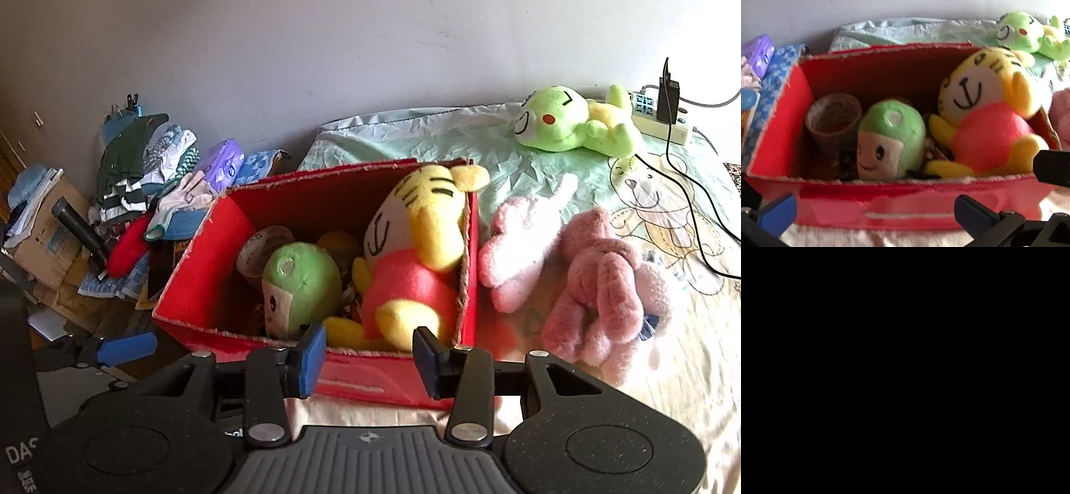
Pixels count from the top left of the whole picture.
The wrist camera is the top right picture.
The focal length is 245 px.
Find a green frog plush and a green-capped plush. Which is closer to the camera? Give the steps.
Green frog plush: at (1031, 32), depth ~ 39.8 cm
Green-capped plush: at (890, 139), depth ~ 23.5 cm
Compare the depths: 23.5 < 39.8
Closer: green-capped plush
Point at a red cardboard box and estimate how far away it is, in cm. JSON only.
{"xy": [890, 207], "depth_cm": 21.4}
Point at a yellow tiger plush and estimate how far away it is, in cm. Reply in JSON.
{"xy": [985, 112], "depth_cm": 22.5}
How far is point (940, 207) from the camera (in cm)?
20.8
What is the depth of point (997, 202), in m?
0.199
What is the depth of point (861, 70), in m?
0.322
